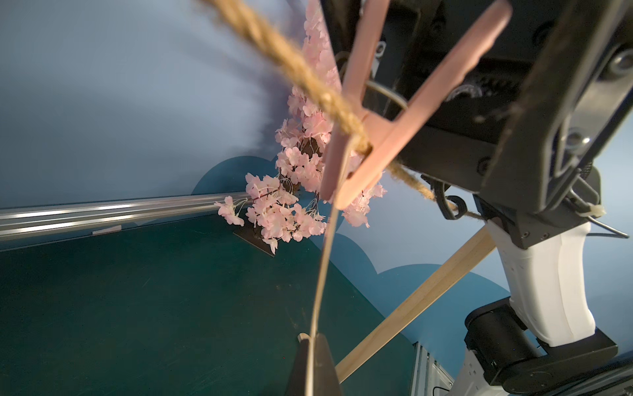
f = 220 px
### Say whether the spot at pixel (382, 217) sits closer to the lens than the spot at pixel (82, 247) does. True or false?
false

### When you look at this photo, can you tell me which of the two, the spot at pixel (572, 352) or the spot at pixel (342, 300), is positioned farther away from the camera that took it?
the spot at pixel (342, 300)

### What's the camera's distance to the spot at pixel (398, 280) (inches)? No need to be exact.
30 inches

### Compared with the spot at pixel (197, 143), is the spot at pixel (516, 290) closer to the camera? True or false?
true

